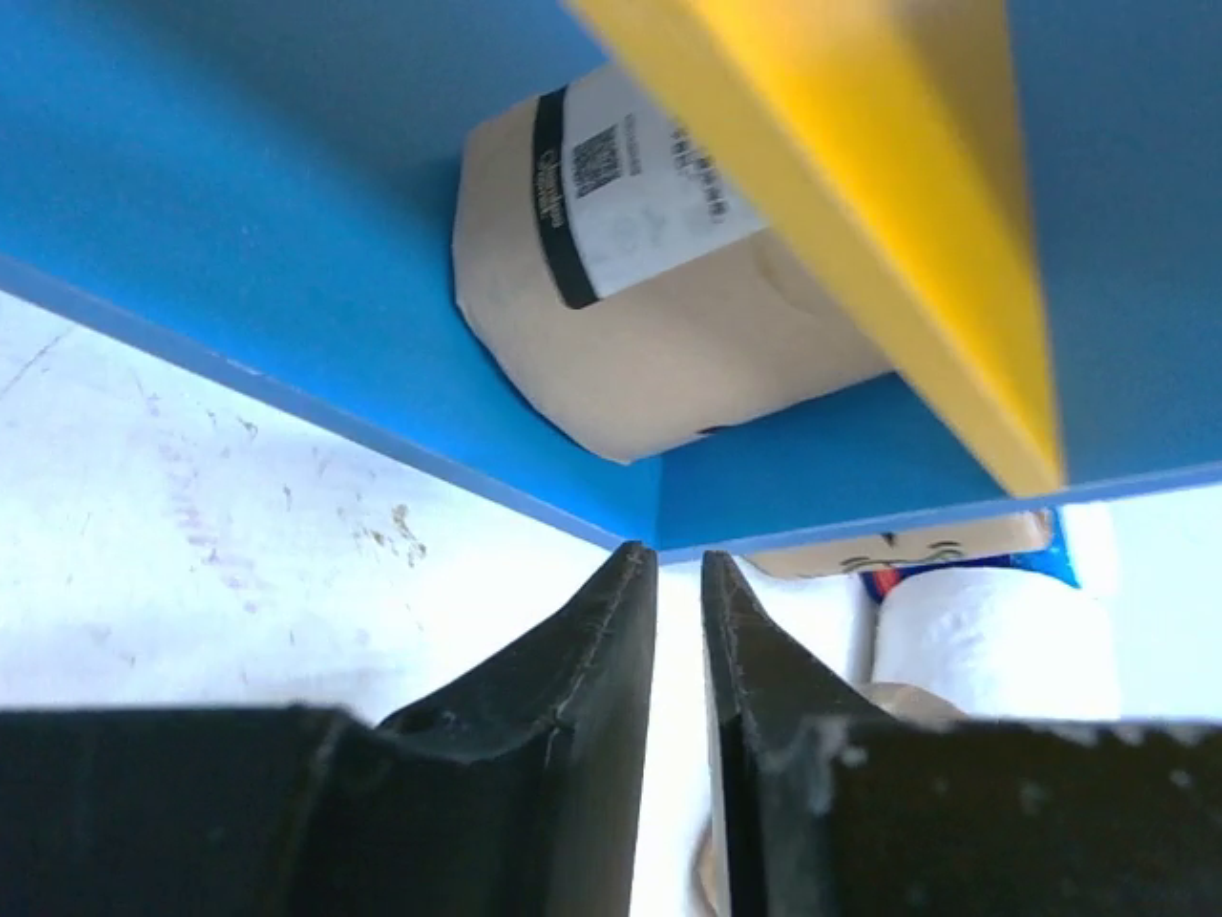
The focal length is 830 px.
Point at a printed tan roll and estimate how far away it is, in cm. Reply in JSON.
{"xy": [655, 319], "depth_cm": 20.1}
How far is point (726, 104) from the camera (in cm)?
10.2
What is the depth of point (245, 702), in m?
0.174
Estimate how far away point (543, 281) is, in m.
0.203
